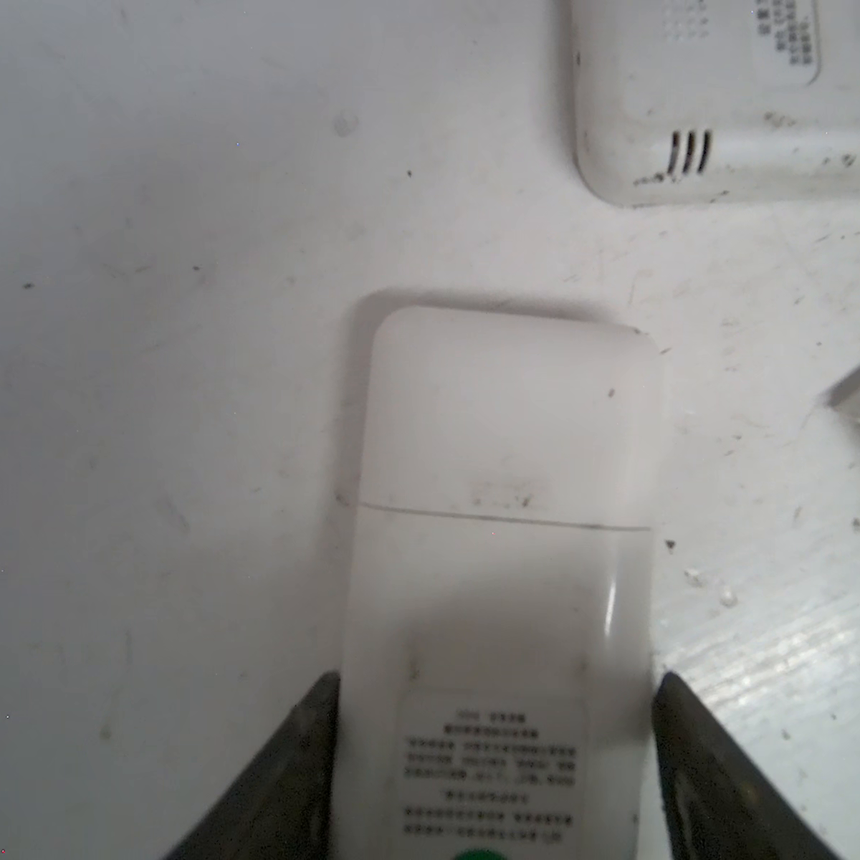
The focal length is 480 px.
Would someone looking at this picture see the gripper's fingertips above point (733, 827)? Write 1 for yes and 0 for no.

1

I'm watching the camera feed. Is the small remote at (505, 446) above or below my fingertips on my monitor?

above

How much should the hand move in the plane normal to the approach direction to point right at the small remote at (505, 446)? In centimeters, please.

right 0.2 cm, then up 4.9 cm

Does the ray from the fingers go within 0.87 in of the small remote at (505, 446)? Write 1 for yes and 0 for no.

0

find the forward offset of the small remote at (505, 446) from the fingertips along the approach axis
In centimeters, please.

0.7 cm

